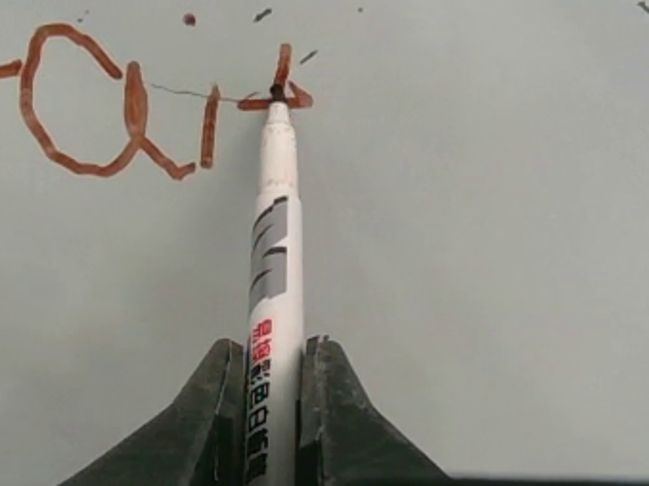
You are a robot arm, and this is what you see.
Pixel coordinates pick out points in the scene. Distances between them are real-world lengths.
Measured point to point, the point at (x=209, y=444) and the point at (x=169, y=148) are 4.8 inches apart.
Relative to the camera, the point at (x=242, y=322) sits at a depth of 9.1 inches.
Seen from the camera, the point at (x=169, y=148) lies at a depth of 8.0 inches.
